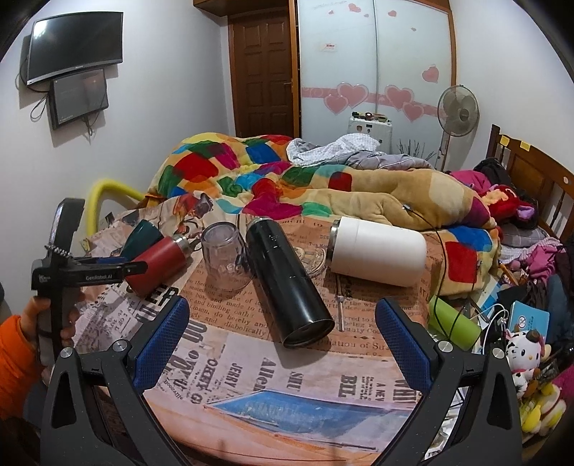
**Question:** What's the z-distance of the black flask at [287, 280] from the camera? (Unit: centimetres) Roughly is fine.
**Answer:** 26

**Question:** How far into the scene is pixel [362, 246], counting from the camera? (Unit: centimetres) Roughly is fine.
**Answer:** 27

**Question:** Could you estimate how far pixel [127, 125] is from the camera? (Unit: centimetres) Roughly is fine.
**Answer:** 115

**Question:** Estimate the camera's range to pixel [314, 370]. (Unit: centimetres) Roughly is fine.
**Answer:** 22

**Question:** What is the direct line distance between the black flask at [287, 280] and pixel [135, 114]? (Unit: centimetres) Roughly is fine.
**Answer:** 171

**Question:** i need the depth for pixel [277, 364]
(Unit: centimetres) Roughly is fine.
**Answer:** 23

**Question:** How far does the camera sit from pixel [135, 114]? (Unit: centimetres) Roughly is fine.
**Answer:** 118

**Question:** From this vantage point, how far off is pixel [280, 86]? (Unit: centimetres) Roughly is fine.
**Answer:** 224

